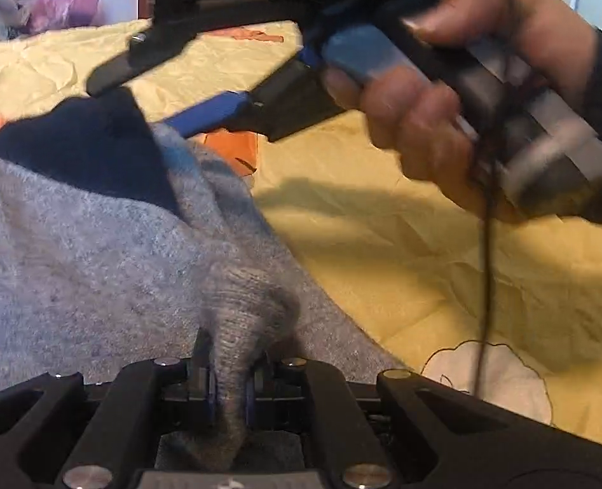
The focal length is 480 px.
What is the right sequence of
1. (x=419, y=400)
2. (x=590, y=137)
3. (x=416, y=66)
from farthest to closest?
(x=416, y=66) → (x=590, y=137) → (x=419, y=400)

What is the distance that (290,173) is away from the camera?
0.313 metres

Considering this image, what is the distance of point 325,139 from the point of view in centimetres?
35.8

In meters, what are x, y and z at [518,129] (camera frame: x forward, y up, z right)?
(0.148, 0.038, 0.076)

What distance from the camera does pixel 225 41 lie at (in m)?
0.604

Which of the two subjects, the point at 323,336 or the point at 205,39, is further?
the point at 205,39

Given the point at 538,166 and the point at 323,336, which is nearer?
the point at 538,166

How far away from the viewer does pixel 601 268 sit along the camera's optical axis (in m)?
0.273

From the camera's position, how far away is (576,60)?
145 mm

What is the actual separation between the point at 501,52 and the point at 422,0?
1.56 inches

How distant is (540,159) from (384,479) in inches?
4.73

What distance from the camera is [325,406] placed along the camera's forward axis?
0.273 ft

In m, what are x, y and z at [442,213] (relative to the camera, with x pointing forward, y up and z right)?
(0.299, 0.019, 0.092)

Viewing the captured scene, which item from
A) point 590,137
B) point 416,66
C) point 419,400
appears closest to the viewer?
point 419,400

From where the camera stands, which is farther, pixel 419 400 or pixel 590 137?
pixel 590 137

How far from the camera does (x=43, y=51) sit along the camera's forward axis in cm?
52.7

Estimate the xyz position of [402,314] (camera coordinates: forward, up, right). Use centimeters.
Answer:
(21.9, -3.3, 4.8)

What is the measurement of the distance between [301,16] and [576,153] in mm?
118

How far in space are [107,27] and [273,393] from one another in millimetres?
732

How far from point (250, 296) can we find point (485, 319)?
13.6cm

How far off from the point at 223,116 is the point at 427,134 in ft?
0.387

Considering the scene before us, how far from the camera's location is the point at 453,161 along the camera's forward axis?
164 millimetres

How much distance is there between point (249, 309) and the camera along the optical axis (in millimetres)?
126
